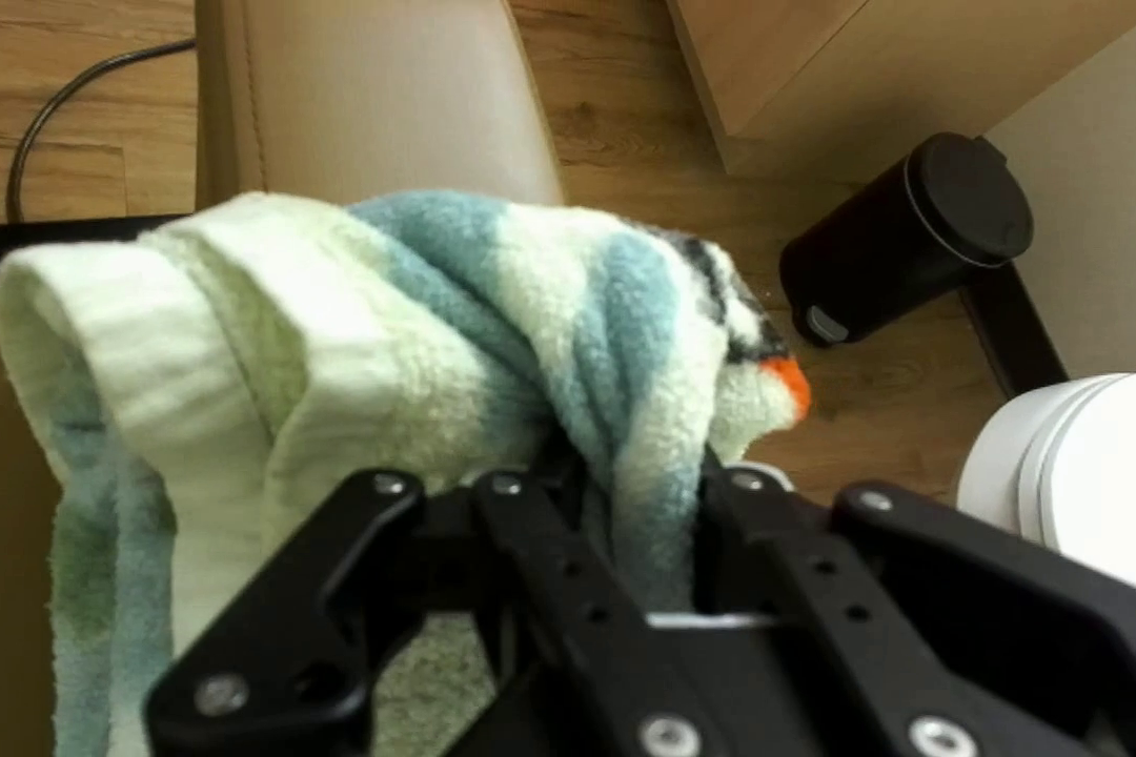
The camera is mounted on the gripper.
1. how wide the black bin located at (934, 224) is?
around 19.1 cm
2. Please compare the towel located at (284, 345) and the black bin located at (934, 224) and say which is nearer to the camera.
the towel
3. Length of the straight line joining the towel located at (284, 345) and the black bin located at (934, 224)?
around 113.6 cm
